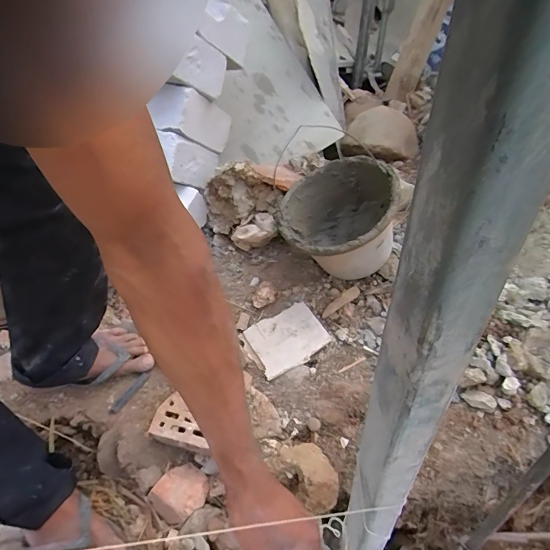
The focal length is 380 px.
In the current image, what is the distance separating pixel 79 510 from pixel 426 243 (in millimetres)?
694

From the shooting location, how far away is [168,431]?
2.060 ft

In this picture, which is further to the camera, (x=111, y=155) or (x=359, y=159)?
(x=359, y=159)

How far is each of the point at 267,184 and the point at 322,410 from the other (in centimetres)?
49.1

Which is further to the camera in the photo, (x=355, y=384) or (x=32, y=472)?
(x=355, y=384)

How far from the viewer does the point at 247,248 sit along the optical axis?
913 mm

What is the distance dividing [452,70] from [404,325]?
9.0 cm

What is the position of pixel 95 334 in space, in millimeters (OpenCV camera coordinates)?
(-352, 116, 741)

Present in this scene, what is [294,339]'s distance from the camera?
2.501 ft

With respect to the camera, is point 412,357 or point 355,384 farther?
point 355,384

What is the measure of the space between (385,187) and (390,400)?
706 mm

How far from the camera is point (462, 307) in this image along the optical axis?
0.385ft

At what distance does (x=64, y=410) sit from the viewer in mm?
701

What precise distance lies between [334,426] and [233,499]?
315mm

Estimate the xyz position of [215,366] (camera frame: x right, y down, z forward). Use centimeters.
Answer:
(-5.2, 8.0, 33.3)

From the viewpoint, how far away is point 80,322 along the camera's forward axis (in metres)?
0.627

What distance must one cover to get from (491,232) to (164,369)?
1.012 ft

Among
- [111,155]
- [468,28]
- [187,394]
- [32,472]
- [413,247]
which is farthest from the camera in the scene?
[32,472]

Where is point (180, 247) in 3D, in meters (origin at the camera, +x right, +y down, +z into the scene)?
(-0.073, -0.021, 0.291)

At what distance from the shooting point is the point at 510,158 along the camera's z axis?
0.283 ft

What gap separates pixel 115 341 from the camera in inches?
29.24

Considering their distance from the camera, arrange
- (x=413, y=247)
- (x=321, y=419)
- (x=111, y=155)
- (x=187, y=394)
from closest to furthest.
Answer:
1. (x=413, y=247)
2. (x=111, y=155)
3. (x=187, y=394)
4. (x=321, y=419)

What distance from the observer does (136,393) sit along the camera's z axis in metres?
0.708
